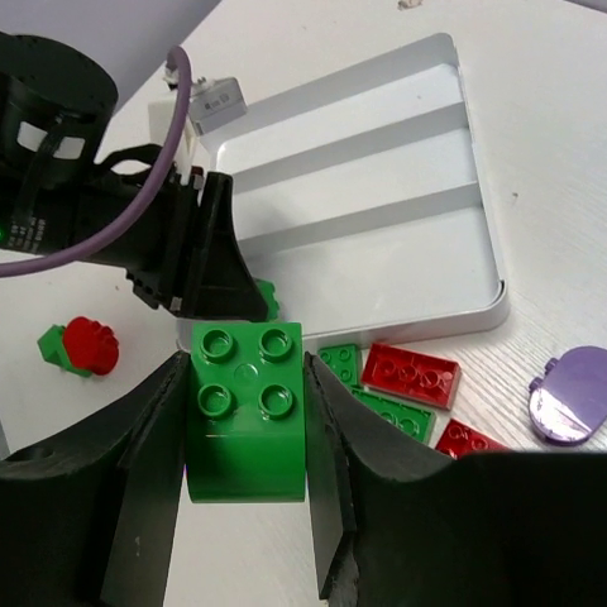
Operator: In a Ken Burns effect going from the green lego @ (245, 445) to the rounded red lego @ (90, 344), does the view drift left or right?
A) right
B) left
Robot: B
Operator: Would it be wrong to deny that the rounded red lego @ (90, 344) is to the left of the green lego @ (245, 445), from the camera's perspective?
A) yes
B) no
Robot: A
